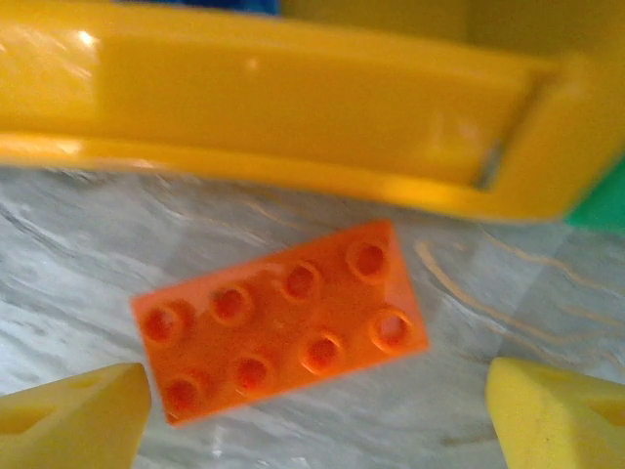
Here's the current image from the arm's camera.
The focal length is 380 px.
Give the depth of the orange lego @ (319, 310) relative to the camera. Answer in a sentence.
I'd say 9.1 centimeters.
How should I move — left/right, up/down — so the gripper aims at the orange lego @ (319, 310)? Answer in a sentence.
Shift 0.0 centimeters right and 1.7 centimeters up.
